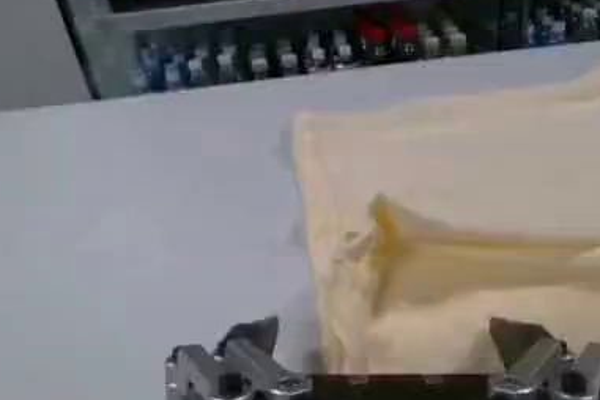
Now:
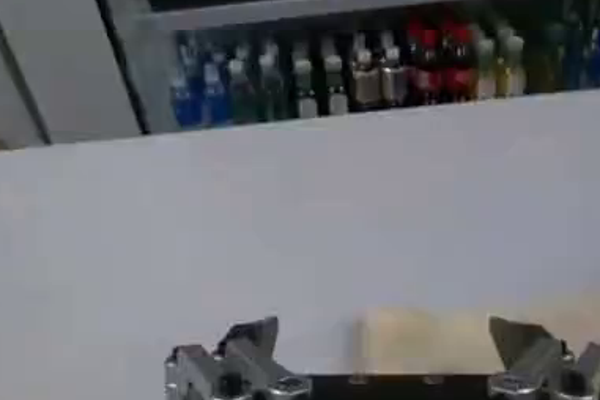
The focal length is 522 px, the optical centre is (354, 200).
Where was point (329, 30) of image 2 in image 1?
[285, 30]
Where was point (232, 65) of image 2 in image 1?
[191, 64]
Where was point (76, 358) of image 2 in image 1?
[44, 254]
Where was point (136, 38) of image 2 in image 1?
[97, 38]
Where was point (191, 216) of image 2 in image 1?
[145, 156]
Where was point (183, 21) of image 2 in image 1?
[143, 21]
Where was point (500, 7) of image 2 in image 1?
[443, 6]
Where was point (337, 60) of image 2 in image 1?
[293, 58]
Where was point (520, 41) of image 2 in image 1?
[463, 38]
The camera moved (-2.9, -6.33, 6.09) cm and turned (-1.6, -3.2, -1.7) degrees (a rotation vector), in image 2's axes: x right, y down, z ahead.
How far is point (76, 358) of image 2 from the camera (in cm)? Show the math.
In image 1: (44, 254)
Lens distortion: small
With the camera's turn undone = (44, 254) rotated by (1.6, 3.2, 1.7) degrees = (82, 229)
Disparity in y = 229 - 358 = -129 px
Pixels from centre = 229 - 200 = 29 px
Depth = (focal length × move down - pixels from centre × move ahead) / disparity = (522 × (-6.33) - 29 × 6.09) / (-129) = (-3304.26 - 176.61) / (-129) = -3480.87 / (-129) = 27.0 cm
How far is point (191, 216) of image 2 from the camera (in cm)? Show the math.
In image 1: (145, 156)
Lens distortion: small
With the camera's turn undone = (145, 156) rotated by (1.6, 3.2, 1.7) degrees = (179, 137)
Disparity in y = 137 - 216 = -79 px
Pixels from centre = 137 - 200 = -63 px
Depth = (focal length × move down - pixels from centre × move ahead) / disparity = (522 × (-6.33) - (-63) × 6.09) / (-79) = (-3304.26 - (-383.67)) / (-79) = -2920.59 / (-79) = 37.0 cm
